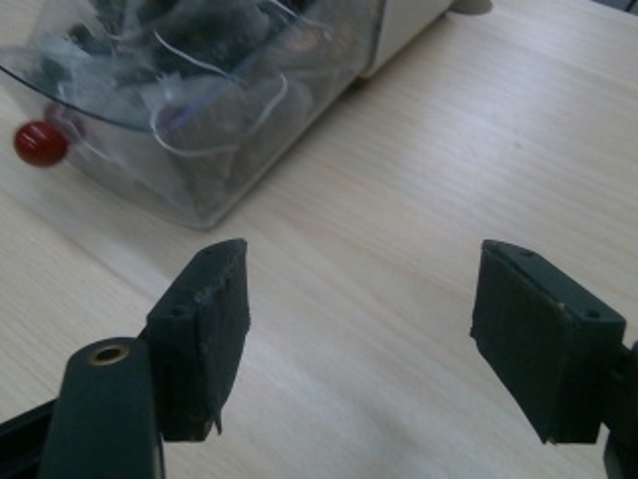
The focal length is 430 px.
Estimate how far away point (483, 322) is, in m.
0.097
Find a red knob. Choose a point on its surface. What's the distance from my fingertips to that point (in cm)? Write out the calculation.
Where the fingertips would meet: at (356, 272), depth ~ 11.2 cm
Red knob: at (38, 140), depth ~ 15.8 cm
Forward = object depth - fingertip depth = 15.8 - 11.2 = 4.6 cm
Right of the fingertips ~ -11.3 cm
Down from the fingertips ~ -4.5 cm
Straight-line distance = sqrt(forward**2 + right**2 + down**2) = sqrt(4.6**2 + (-11.3)**2 + (-4.5)**2) = 13.0 cm
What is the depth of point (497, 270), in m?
0.091
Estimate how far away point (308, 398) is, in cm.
14.7
